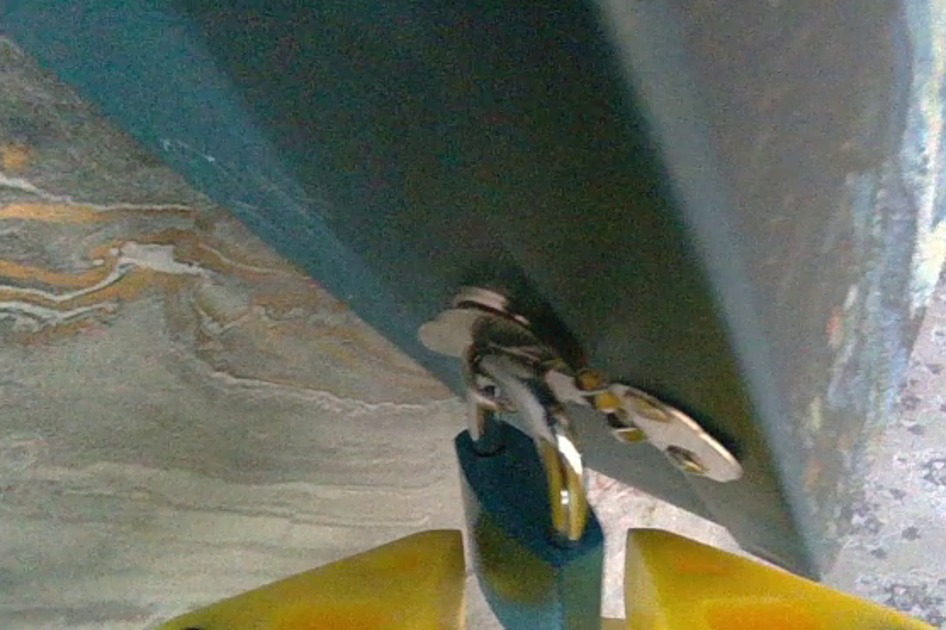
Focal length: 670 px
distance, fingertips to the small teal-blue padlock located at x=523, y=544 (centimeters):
0.9
